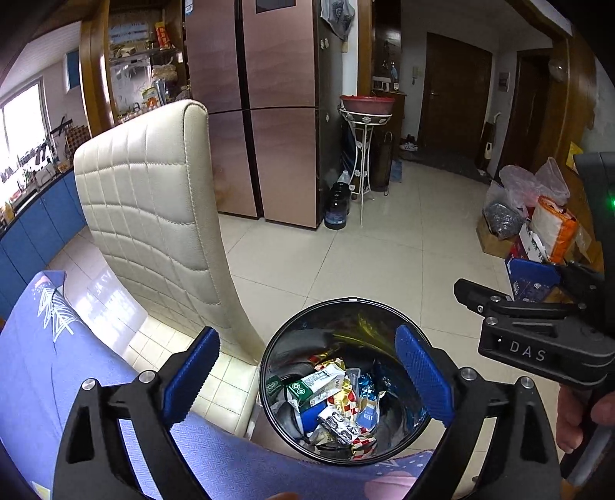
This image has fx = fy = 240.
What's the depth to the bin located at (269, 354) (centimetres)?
approx. 26.5 cm
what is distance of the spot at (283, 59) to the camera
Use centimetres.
approx. 84.1 cm
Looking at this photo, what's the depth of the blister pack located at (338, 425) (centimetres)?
approx. 31.2 cm
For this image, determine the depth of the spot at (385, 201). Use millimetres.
approx. 1862 mm
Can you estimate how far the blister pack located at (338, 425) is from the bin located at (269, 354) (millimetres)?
approx. 186 mm
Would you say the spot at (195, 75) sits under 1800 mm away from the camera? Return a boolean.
true
